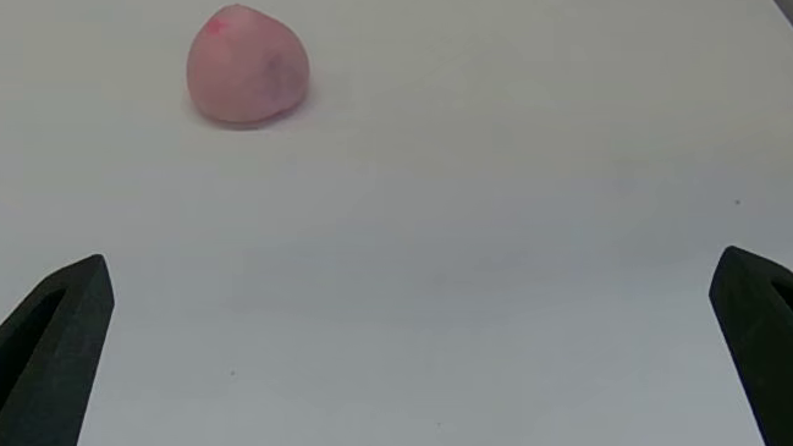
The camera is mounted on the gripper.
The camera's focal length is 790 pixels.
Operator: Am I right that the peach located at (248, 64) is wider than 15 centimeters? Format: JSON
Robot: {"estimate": false}
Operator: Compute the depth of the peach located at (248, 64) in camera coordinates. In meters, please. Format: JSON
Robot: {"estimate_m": 0.403}
